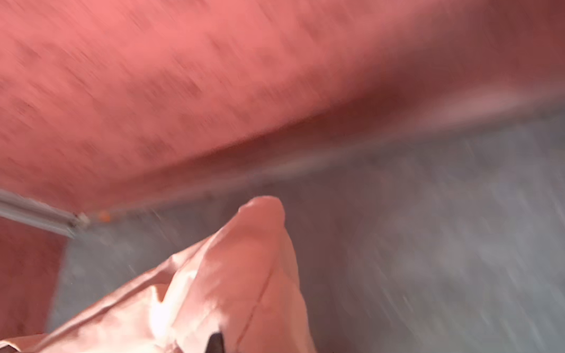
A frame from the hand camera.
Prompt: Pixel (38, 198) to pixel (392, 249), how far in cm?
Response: Approximately 67.2 centimeters

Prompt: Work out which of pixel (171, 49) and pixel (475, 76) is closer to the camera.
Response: Pixel (171, 49)

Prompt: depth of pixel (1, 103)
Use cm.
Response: Approximately 37.4 centimeters

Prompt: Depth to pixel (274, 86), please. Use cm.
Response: Approximately 36.7 centimeters

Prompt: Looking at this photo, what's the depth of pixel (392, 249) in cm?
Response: Approximately 39.6 centimeters

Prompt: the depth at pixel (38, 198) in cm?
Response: Approximately 66.9 centimeters

